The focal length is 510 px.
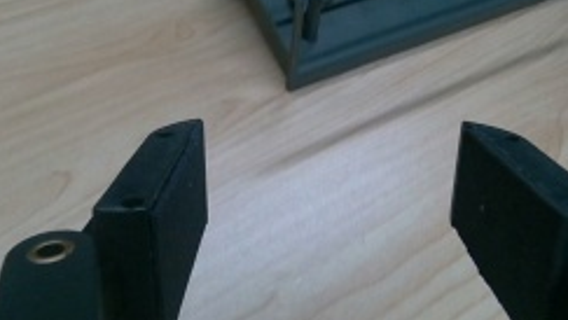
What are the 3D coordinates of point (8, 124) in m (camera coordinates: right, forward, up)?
(-0.129, 0.235, 0.017)

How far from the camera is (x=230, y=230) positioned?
0.219m

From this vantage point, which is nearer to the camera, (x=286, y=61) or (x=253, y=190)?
(x=253, y=190)

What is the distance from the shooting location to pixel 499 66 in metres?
0.294

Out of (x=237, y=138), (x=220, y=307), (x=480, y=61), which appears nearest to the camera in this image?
(x=220, y=307)

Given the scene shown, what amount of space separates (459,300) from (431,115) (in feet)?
0.322

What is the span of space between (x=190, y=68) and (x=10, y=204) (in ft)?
0.355

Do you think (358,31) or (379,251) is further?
(358,31)

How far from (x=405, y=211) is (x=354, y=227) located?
0.026 m

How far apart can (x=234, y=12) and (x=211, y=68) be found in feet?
0.155

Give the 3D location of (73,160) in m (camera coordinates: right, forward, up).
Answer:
(-0.095, 0.229, 0.000)

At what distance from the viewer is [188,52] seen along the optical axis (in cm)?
27.4

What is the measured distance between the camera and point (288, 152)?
9.60 inches

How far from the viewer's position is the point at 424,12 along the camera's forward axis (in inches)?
11.37

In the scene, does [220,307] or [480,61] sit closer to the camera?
[220,307]

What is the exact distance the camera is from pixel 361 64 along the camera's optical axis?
0.918 ft

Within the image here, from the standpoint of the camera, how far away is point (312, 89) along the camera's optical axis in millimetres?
268

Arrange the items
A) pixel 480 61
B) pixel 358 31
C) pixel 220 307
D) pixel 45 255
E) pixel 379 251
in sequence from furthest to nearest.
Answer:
pixel 480 61
pixel 358 31
pixel 379 251
pixel 220 307
pixel 45 255

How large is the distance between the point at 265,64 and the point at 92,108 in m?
0.092

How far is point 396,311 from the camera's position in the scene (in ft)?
0.680

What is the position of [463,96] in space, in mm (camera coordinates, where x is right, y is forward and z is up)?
(99, 278, 35)

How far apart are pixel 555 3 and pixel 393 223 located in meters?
0.217

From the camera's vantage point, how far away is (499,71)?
0.292 metres
